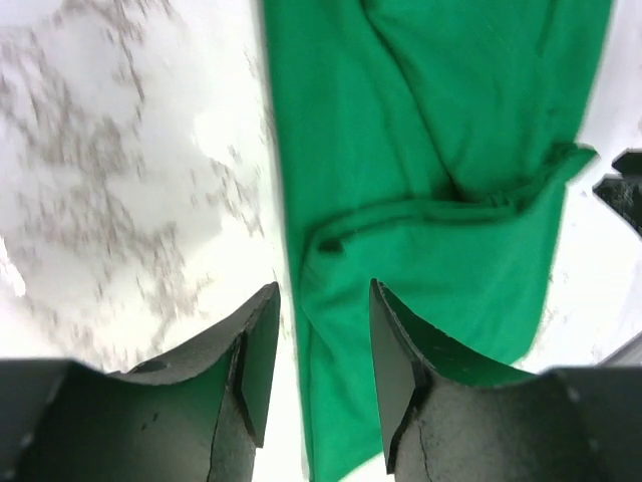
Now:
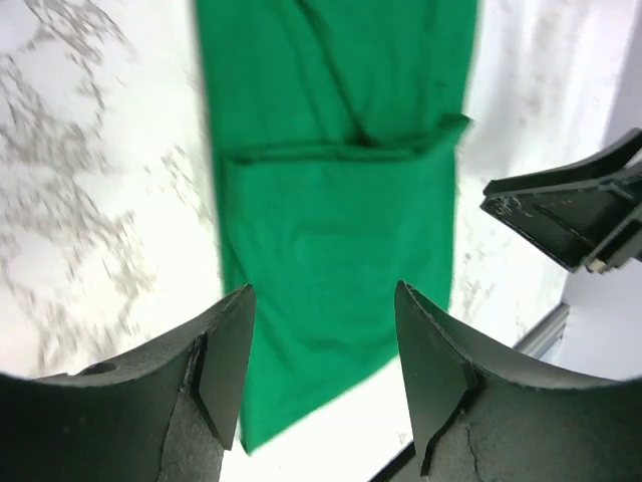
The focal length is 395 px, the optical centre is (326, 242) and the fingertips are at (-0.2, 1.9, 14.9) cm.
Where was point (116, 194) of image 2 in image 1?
[155, 203]
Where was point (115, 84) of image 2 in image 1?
[160, 69]
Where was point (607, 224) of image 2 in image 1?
out of view
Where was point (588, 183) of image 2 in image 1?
out of view
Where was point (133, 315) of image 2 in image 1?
[169, 339]
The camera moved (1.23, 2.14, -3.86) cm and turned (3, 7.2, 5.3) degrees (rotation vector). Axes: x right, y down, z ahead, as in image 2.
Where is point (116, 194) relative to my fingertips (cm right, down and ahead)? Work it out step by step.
In image 1: (155, 203)
Lens distortion: small
Without the rotation = (155, 203) rotated by (-3, -7.2, -5.3) degrees = (91, 241)
Parallax in y = 241 - 194 = 47 px
Pixels from centre = 241 - 242 = -1 px
Depth = (focal length * move down - pixels from centre * move ahead) / parallax = (395 * 2.14 - (-1) * (-3.86)) / 47 = (845.3 - 3.86) / 47 = 841.44 / 47 = 17.9 cm
Right of the camera = (x - centre x) * depth / focal length = (116 - 326) * 17.9 / 395 = -9.5 cm
Down from the camera = (y - centre y) * depth / focal length = (194 - 242) * 17.9 / 395 = -2.2 cm
Offset = (right, down, depth) - fingertips = (-9.5, -2.2, 17.9) - (-0.2, 1.9, 14.9) = (-9.3, -4.1, 3.0) cm
Between the fingers? no
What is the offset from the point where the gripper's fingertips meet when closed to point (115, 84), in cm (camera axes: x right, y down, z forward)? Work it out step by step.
In image 1: (160, 69)
Lens distortion: small
Without the rotation = (160, 69) rotated by (-3, -7.2, -5.3) degrees = (87, 102)
Parallax in x = 87 - 115 = -28 px
Pixels from centre = 87 - 326 = -239 px
Depth = (focal length * move right - pixels from centre * move ahead) / parallax = (395 * 1.23 - (-239) * (-3.86)) / (-28) = (485.85 - 922.54) / (-28) = -436.69 / (-28) = 15.6 cm
Right of the camera ≈ -8.5 cm
Down from the camera ≈ -6.3 cm
Offset = (right, down, depth) - fingertips = (-8.5, -6.3, 15.6) - (-0.2, 1.9, 14.9) = (-8.3, -8.2, 0.7) cm
Between the fingers? no
